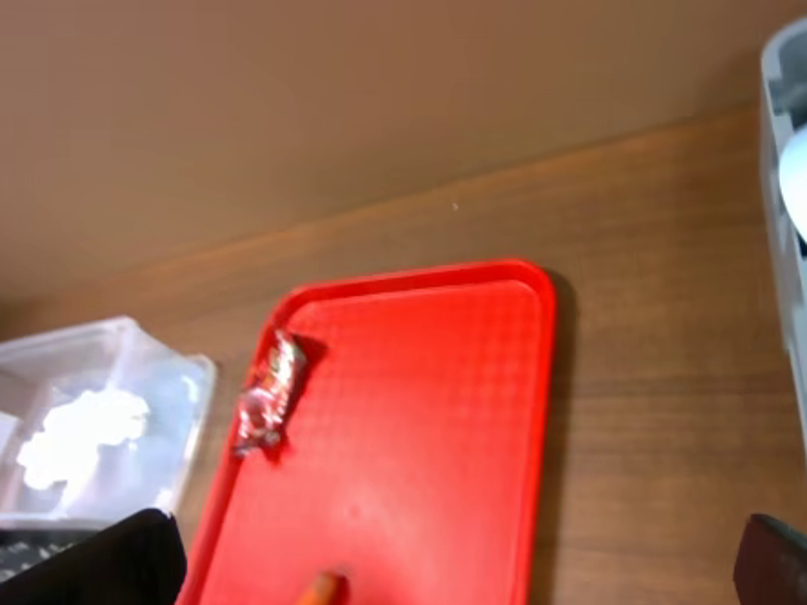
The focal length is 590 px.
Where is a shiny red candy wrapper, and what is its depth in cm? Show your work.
Location: (268, 398)
Opposite edges: (252, 450), (286, 333)
Span in pixels = √((286 − 252)² + (450 − 333)²) = 122 px
Physical span ≈ 11.1 cm
Distance = focal length × physical span ÷ span in pixels = 590 × 11.1 ÷ 122 = 53.7 cm
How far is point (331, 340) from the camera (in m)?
0.547
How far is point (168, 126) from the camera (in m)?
0.545
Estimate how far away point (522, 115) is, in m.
0.492
